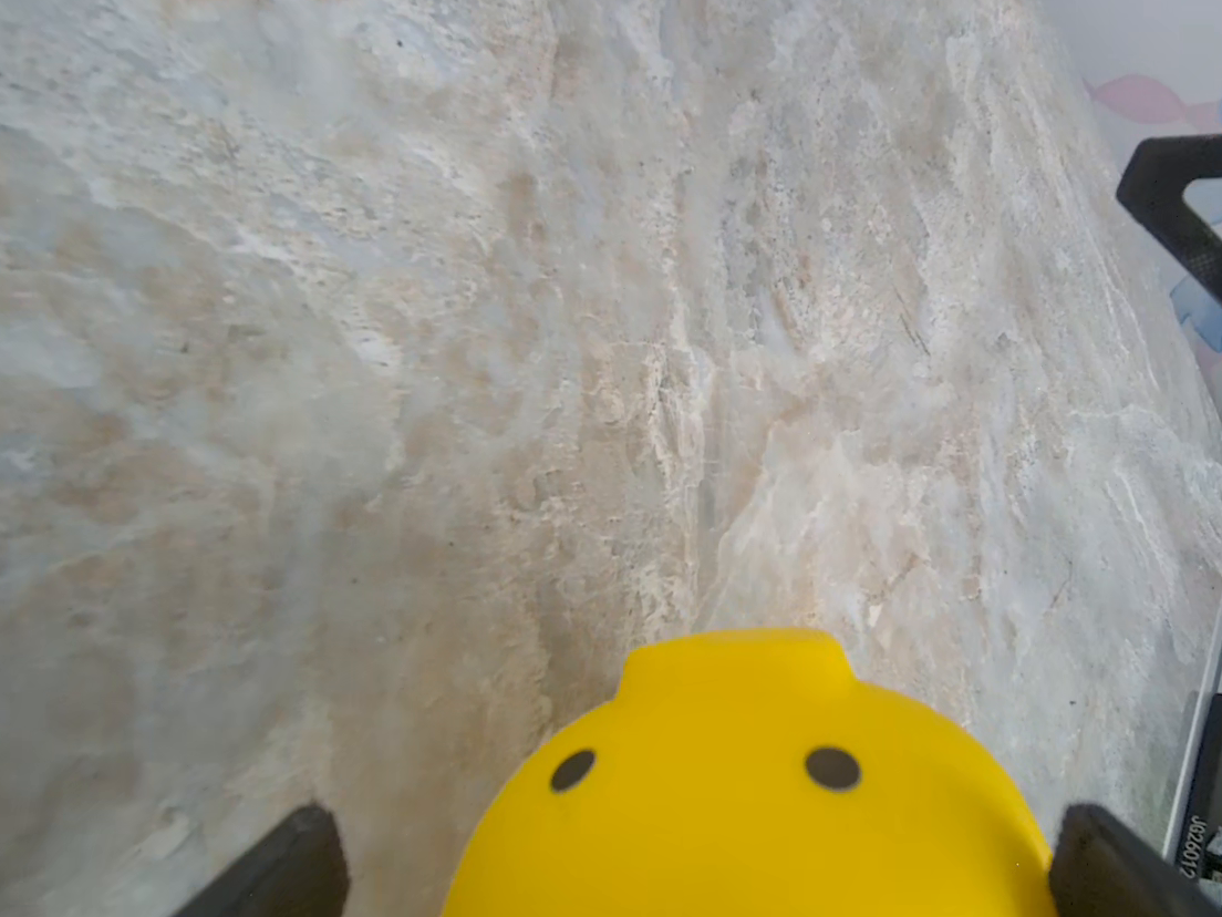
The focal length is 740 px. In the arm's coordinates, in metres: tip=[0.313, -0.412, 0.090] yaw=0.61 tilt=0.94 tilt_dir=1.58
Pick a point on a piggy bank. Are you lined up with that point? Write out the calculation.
Piggy bank: at (747, 885)
Spot straight below the gripper: (703, 833)
Offset right in the image ≈ -0.004 m
Offset up in the image ≈ -0.002 m
Image right, in the arm's axes = (cos(yaw), sin(yaw)) = (cos(0.61), sin(0.61)) = (0.820, 0.573)
Image up, in the arm's axes = (-sin(yaw), cos(yaw)) = (-0.573, 0.820)
Move = offset right × image right + offset up × image up = -0.004 × (0.820, 0.573) + (-0.002) × (-0.573, 0.820) = (-0.002, -0.004) m
New position = tip + move = (0.313, -0.412) + (-0.002, -0.004) = (0.311, -0.416) m
Distance to move = √((-0.002)² + (-0.004)²) = 0.004 m
Lined up (within 0.02 m)? 0.004 < 0.02, so yes
